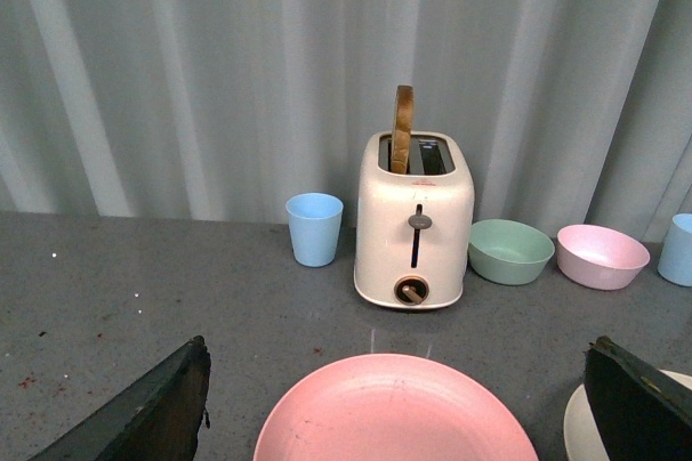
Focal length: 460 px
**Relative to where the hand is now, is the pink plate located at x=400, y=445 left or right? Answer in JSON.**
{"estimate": "right"}

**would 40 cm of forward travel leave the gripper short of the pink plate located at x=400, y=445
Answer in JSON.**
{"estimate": false}

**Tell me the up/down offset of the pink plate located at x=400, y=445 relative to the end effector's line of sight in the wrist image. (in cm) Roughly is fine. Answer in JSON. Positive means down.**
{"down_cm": 28}

